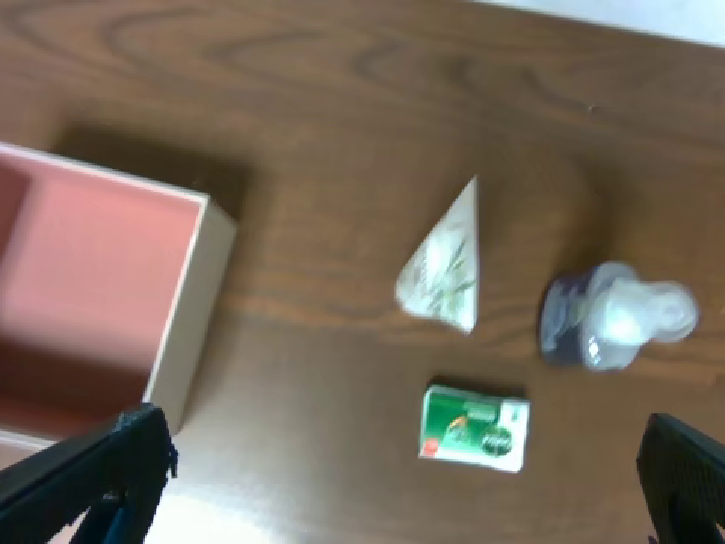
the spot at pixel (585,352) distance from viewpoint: 0.346 metres.
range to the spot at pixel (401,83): 0.473 metres.
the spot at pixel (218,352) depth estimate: 0.436 metres.
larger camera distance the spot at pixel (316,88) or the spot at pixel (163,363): The spot at pixel (316,88).
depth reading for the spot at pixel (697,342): 0.440 metres.
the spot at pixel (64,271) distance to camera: 0.445 metres.
